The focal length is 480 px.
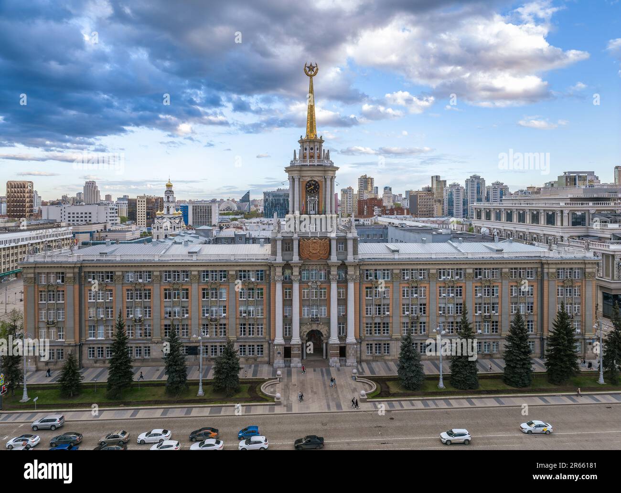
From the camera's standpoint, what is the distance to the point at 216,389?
56.0 metres

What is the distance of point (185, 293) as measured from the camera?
67250 millimetres

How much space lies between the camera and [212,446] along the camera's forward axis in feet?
136

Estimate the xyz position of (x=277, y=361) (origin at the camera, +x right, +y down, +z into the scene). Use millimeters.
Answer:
(-4591, 15852, 65688)

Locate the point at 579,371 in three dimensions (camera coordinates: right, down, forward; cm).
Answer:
(3405, 1583, 6009)

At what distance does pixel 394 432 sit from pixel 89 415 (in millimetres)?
31874

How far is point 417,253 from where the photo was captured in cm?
6938

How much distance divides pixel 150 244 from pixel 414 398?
45875mm

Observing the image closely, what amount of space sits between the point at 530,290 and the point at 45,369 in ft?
227

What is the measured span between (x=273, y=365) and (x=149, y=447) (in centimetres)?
2502

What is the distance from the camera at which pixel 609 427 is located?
4647 cm

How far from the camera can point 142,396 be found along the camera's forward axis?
5569 centimetres

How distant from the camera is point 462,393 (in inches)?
2186

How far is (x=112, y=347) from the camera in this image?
2258 inches

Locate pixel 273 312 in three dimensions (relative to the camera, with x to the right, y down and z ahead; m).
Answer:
(-5.32, 9.36, 67.44)

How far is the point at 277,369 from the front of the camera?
212 feet

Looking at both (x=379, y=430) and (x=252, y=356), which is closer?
(x=379, y=430)

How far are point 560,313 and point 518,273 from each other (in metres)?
10.5

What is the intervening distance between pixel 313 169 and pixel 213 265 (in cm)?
2079

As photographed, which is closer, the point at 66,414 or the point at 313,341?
the point at 66,414
